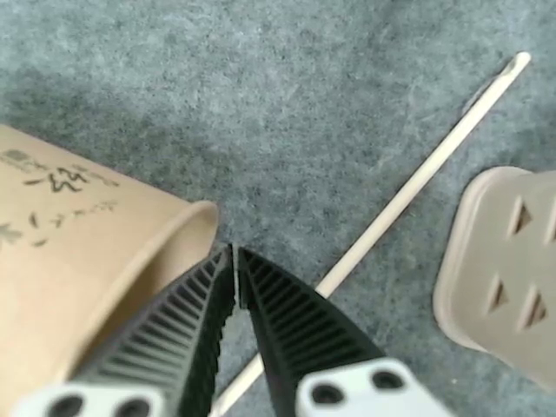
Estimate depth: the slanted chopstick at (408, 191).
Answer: Depth: 15.7 centimetres.
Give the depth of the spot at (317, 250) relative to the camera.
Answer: 15.5 centimetres, roughly.
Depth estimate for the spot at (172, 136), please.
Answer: It's about 14.7 centimetres away.
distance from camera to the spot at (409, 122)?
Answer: Depth: 15.6 centimetres.
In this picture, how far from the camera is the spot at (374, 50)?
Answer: That's 15.3 centimetres.
